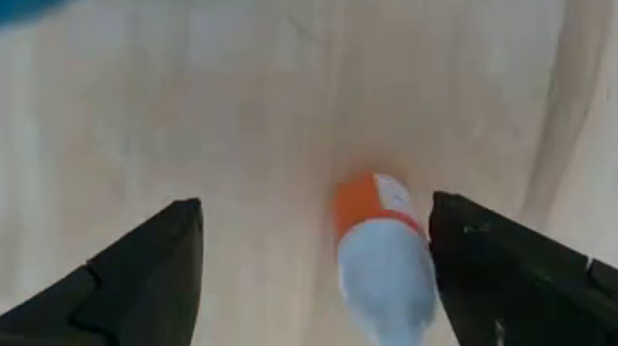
does the tiny food coloring bottle fall within 3.8 centimetres of gripper tips
True or false?

true

